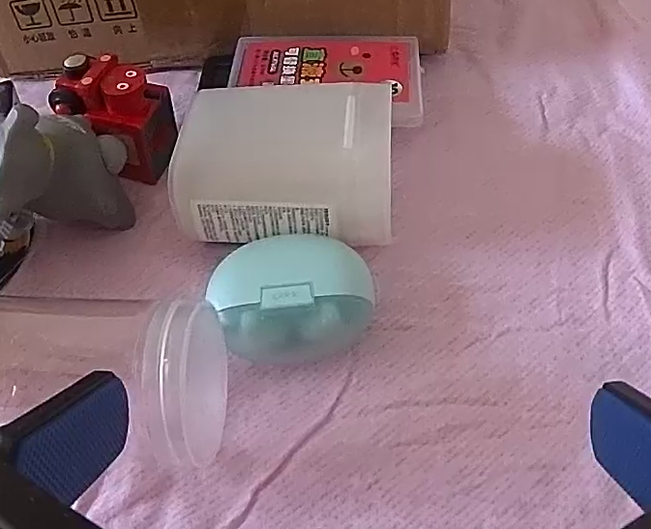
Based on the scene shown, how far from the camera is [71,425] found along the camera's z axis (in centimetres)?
11.9

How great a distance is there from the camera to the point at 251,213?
0.266 meters

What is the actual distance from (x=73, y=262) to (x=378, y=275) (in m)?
0.128

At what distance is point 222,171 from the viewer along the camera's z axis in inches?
10.33

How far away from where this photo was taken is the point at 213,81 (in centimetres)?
34.4

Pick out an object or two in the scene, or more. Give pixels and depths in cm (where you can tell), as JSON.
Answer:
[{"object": "grey toy", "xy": [39, 162], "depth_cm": 25.6}, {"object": "red card box", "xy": [329, 66]}, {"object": "pink cloth", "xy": [580, 230], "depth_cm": 28.2}, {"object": "mint earbud case", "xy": [290, 303], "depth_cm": 24.5}, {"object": "white container", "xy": [285, 172], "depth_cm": 26.1}, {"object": "clear empty jar", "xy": [97, 337]}]

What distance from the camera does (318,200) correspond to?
0.260m

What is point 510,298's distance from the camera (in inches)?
10.43

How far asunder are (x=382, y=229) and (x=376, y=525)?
10.9cm

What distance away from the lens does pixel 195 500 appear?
0.226 metres

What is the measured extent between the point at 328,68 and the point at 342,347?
0.455ft

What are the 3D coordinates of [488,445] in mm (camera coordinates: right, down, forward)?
(53, 61, 230)

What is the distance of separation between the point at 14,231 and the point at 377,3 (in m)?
0.194

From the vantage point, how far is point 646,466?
0.371ft

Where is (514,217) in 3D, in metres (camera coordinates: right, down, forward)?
(0.077, -0.019, 0.289)

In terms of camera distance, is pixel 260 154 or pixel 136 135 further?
pixel 136 135

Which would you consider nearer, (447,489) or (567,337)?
(447,489)

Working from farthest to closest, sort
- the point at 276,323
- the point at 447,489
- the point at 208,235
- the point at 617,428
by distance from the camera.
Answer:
the point at 208,235 > the point at 276,323 > the point at 447,489 > the point at 617,428
